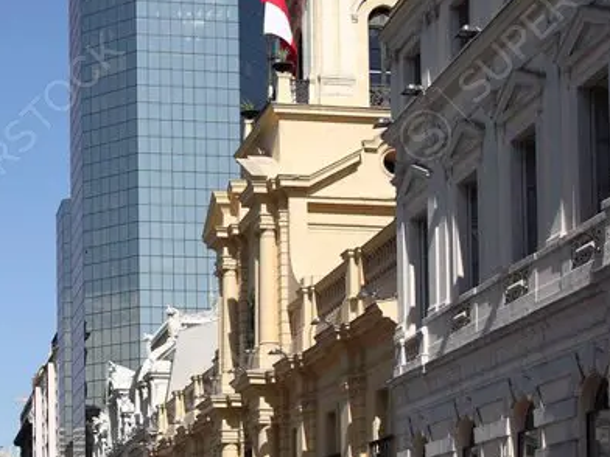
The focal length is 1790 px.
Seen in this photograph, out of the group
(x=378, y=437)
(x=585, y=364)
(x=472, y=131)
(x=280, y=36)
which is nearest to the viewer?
(x=585, y=364)

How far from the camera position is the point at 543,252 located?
87.4 ft

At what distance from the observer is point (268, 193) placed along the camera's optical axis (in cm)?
4827

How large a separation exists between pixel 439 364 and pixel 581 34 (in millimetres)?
8527

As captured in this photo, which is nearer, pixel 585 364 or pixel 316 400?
pixel 585 364

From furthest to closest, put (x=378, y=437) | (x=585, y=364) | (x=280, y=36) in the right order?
(x=280, y=36), (x=378, y=437), (x=585, y=364)

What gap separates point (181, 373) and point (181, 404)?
995 centimetres

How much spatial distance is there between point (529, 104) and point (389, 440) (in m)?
11.1

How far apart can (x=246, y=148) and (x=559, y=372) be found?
26347mm

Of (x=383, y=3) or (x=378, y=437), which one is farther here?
(x=383, y=3)

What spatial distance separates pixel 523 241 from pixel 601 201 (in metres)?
3.54

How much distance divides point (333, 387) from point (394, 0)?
442 inches

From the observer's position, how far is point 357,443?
39.6 metres

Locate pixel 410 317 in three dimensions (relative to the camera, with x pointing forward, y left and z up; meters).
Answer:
(34.71, -2.00, -1.71)

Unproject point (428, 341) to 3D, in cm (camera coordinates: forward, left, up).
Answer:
(3304, -224, -205)

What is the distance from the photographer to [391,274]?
37856 millimetres

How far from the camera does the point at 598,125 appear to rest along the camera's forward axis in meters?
25.9

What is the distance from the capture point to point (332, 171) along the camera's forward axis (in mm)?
47492

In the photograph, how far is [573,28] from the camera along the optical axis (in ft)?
84.2

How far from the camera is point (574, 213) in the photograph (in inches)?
1014

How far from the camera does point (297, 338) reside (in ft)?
151

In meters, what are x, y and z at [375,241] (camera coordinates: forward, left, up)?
(38.57, -1.50, -0.28)

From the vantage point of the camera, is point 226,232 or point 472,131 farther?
point 226,232
